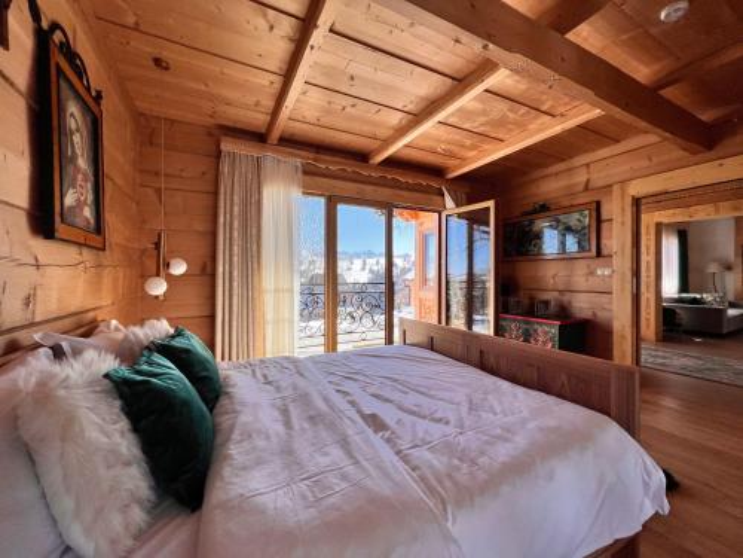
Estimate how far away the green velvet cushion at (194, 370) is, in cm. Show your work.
Edges: (152, 342), (215, 407)
Real size ~ 36.4 cm
Apparent size = sqrt((215 - 152)**2 + (407 - 342)**2) = 91 px
Focal length ~ 320 px
Depth = focal length * real size / apparent size = 320 * 36.4 / 91 = 128.0 cm
